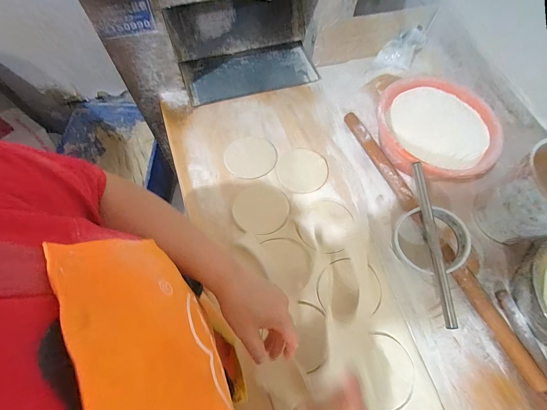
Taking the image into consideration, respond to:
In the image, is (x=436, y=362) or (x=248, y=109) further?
(x=248, y=109)

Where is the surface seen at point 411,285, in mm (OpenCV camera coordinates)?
(279, 162, 557)

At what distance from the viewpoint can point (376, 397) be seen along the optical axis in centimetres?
46.8

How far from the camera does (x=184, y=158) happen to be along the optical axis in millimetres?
651

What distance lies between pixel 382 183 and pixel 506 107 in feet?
1.145

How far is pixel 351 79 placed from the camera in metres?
0.799

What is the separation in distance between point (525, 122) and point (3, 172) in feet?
2.927

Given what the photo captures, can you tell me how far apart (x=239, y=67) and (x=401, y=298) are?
2.408ft

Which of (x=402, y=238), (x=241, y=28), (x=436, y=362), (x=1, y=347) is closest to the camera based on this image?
(x=1, y=347)

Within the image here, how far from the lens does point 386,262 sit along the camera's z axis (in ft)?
1.882

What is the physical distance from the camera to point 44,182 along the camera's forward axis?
0.238 metres

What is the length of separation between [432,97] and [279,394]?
70.0 cm

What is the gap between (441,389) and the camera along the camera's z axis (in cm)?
48.3

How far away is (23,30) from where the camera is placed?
3.563 ft

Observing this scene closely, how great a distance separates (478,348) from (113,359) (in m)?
0.605

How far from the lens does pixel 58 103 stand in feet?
4.426

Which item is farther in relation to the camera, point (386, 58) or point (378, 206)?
point (386, 58)

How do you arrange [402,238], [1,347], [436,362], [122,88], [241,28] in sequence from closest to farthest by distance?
[1,347] < [436,362] < [402,238] < [241,28] < [122,88]

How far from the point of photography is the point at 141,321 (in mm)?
219

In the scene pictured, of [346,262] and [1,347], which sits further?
[346,262]

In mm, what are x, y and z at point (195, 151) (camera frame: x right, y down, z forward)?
(-188, -127, 662)

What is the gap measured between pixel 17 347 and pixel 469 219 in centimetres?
73.8

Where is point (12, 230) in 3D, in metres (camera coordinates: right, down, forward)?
(-0.168, 0.017, 0.178)
